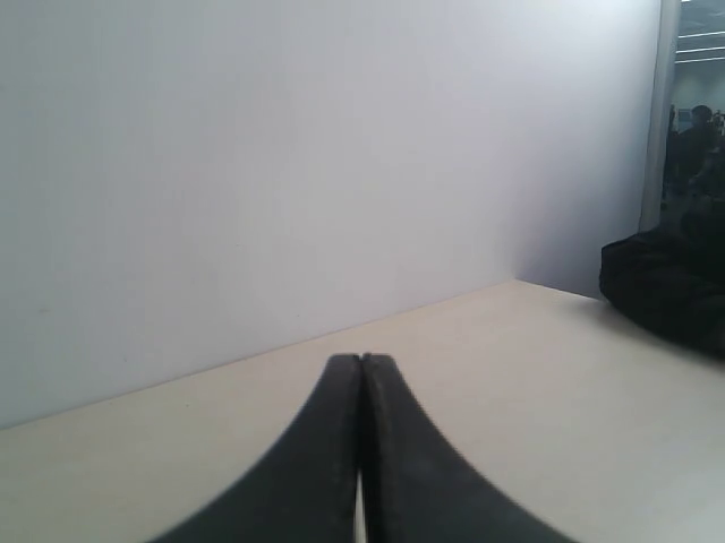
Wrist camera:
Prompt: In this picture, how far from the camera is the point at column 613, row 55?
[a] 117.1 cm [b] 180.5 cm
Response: [a] 117.1 cm

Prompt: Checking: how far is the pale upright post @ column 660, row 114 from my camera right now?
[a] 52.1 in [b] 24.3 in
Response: [a] 52.1 in

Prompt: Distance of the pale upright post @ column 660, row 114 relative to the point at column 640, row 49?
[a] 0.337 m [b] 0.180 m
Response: [b] 0.180 m

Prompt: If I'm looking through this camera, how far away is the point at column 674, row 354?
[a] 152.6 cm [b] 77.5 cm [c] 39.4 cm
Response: [b] 77.5 cm

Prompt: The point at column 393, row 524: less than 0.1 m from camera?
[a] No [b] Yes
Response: [b] Yes

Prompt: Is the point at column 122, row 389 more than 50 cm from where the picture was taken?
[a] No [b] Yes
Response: [b] Yes

